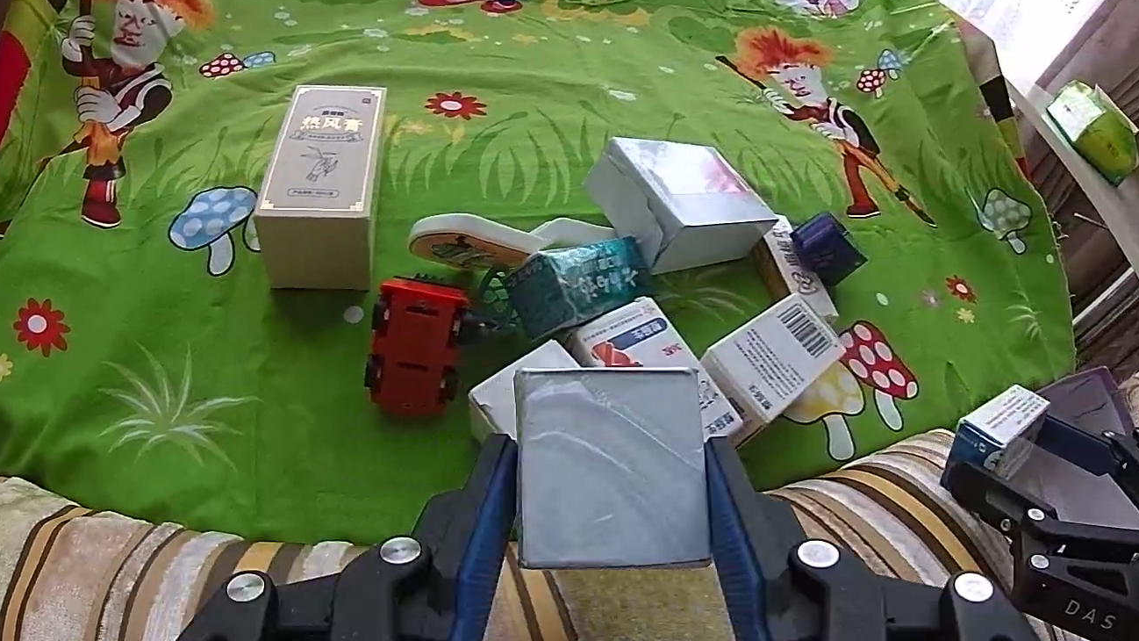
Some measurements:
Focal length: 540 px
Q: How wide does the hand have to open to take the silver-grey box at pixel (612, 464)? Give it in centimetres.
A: 3.8 centimetres
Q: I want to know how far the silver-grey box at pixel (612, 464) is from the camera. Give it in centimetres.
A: 10.7 centimetres
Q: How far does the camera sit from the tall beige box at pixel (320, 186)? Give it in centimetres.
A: 20.2 centimetres
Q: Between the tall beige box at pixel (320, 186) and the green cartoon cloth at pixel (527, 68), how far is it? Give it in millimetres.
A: 230 millimetres
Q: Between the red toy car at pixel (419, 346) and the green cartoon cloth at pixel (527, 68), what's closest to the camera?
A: the red toy car
